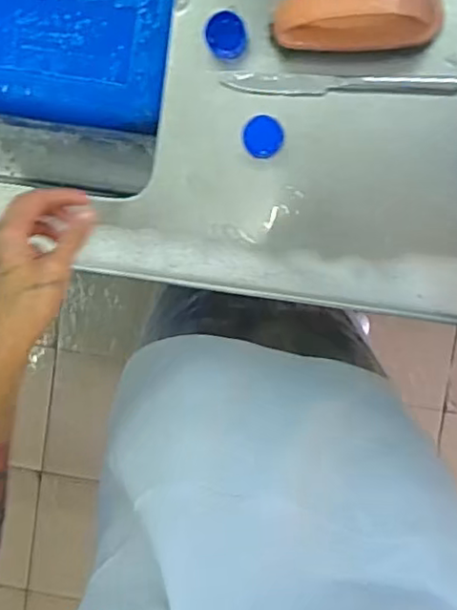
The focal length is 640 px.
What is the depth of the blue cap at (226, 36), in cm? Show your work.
Endpoints: (226, 10), (226, 61)
Physical size ≈ 4.8 cm
Size in pixels = 61 - 10 = 51 px
Depth = focal length · physical size / size in pixels = 640 · 4.8 / 51 = 60.2 cm
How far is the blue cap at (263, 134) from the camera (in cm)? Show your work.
Endpoints: (263, 114), (263, 159)
Physical size ≈ 4.2 cm
Size in pixels = 159 - 114 = 45 px
Depth = focal length · physical size / size in pixels = 640 · 4.2 / 45 = 59.7 cm
